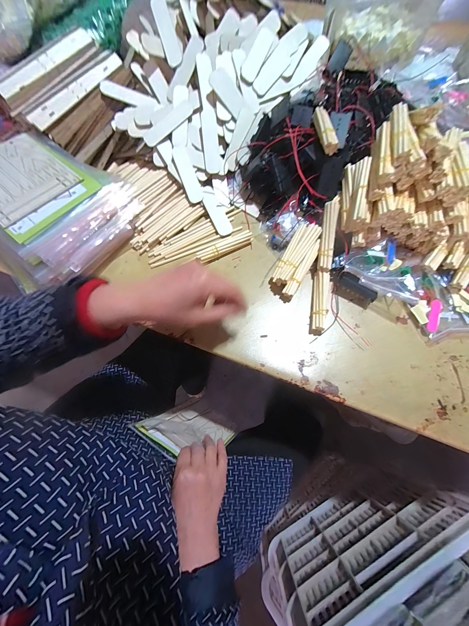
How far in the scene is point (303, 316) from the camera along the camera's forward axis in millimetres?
372

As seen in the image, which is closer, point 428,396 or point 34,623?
point 34,623

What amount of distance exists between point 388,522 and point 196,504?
14.84 inches

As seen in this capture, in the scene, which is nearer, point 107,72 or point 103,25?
point 107,72

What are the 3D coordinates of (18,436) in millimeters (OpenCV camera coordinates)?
(-172, 98, 189)

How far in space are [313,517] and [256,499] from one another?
288mm

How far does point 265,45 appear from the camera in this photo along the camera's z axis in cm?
43.4

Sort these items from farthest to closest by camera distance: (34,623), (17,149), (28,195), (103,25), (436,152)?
(103,25) > (17,149) > (28,195) > (436,152) > (34,623)

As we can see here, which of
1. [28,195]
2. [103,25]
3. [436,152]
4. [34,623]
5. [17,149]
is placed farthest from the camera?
[103,25]

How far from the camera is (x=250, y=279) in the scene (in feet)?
1.307

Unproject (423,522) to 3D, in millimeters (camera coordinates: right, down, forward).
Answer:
(326, 362, 411)

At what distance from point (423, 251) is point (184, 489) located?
0.501 metres

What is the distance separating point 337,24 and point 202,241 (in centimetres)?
56.9

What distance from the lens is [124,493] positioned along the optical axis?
8.40 inches

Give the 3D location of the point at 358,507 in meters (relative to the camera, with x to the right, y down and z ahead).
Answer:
(0.275, 0.432, 0.528)

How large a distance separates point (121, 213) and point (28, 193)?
0.126 m

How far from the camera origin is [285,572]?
476 millimetres

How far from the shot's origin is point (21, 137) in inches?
15.99

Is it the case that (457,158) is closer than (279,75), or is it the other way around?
(457,158)

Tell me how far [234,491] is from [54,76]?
798mm

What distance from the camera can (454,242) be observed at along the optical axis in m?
0.360

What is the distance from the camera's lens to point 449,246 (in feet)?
1.183

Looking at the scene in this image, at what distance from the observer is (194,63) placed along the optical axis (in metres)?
0.423
